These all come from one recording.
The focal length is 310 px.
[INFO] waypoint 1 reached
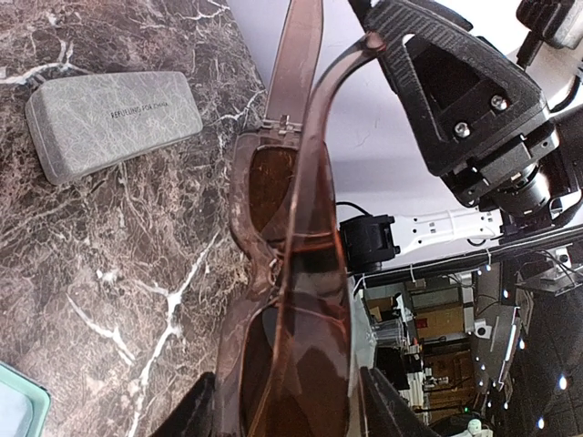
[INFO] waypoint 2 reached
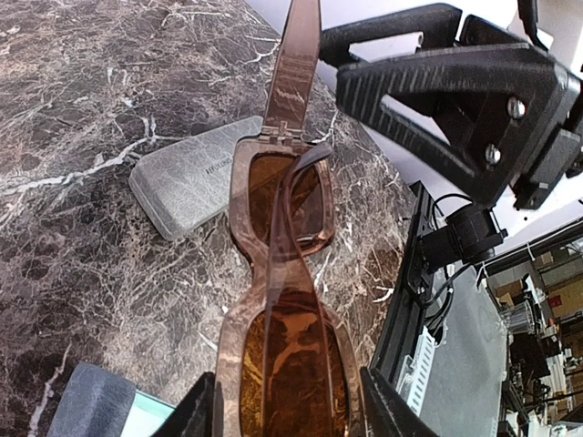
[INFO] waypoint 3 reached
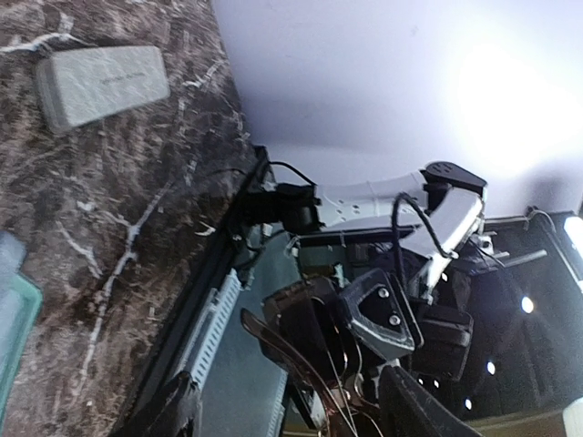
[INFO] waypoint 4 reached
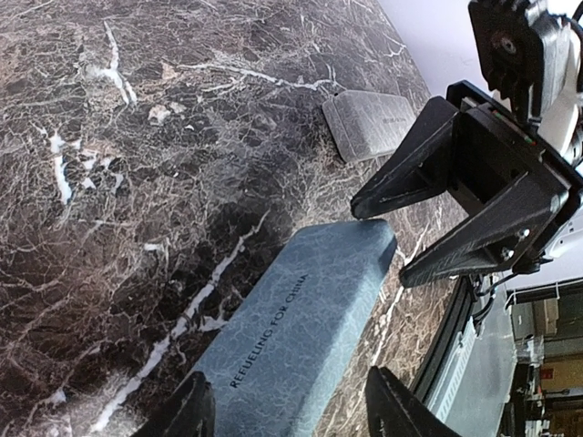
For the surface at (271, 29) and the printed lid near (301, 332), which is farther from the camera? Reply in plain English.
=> As for the surface at (271, 29) and the printed lid near (301, 332), the farther away is the surface at (271, 29).
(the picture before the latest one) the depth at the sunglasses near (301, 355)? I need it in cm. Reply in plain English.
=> Seen from the camera, the sunglasses near (301, 355) lie at a depth of 16.3 cm.
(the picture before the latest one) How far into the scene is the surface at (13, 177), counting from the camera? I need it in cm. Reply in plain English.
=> Seen from the camera, the surface at (13, 177) lies at a depth of 17.5 cm.
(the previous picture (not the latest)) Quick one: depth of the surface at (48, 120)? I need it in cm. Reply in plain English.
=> Seen from the camera, the surface at (48, 120) lies at a depth of 20.1 cm.
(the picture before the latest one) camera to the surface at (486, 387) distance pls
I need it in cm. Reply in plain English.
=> The surface at (486, 387) sits 295.5 cm from the camera.
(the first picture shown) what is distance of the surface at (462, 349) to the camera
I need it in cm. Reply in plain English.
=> The depth of the surface at (462, 349) is 383.1 cm.
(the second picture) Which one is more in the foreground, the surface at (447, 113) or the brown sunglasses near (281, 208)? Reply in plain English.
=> For the surface at (447, 113) versus the brown sunglasses near (281, 208), closer to the camera is the brown sunglasses near (281, 208).
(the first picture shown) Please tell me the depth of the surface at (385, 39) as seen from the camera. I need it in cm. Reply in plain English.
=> By my estimate, the surface at (385, 39) is 9.7 cm from the camera.
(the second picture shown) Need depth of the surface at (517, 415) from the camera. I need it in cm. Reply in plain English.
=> The camera is separated from the surface at (517, 415) by 54.2 cm.
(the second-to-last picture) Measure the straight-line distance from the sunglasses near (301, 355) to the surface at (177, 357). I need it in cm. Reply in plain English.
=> Measured point to point, the sunglasses near (301, 355) and the surface at (177, 357) are 26.2 cm apart.
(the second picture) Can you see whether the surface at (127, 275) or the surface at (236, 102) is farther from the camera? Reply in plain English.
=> Seen from the camera, of the surface at (127, 275) and the surface at (236, 102) the further one is the surface at (236, 102).
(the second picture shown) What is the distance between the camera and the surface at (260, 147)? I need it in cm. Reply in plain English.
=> The depth of the surface at (260, 147) is 14.0 cm.
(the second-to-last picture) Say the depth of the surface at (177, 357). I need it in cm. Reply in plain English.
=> The surface at (177, 357) sits 35.7 cm from the camera.
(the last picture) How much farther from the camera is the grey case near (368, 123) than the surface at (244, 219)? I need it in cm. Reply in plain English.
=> Seen from the camera, the grey case near (368, 123) lies further off than the surface at (244, 219) by about 7.2 cm.
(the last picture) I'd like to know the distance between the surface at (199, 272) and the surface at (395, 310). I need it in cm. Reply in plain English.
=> The distance separating the surface at (199, 272) and the surface at (395, 310) is roughly 21.3 cm.
